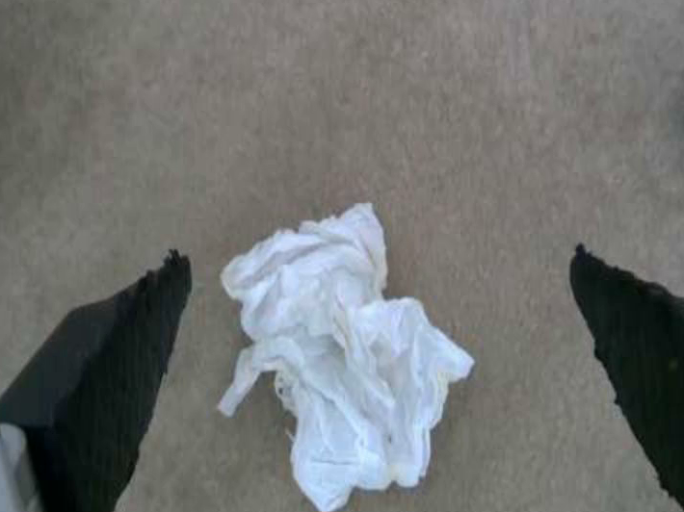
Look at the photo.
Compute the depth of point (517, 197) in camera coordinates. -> approx. 23.6 centimetres
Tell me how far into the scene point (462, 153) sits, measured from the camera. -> approx. 24.4 centimetres
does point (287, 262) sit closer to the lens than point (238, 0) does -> yes
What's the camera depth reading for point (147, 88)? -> approx. 27.3 centimetres
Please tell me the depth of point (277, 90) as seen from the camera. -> approx. 26.4 centimetres
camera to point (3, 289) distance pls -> approx. 25.9 centimetres
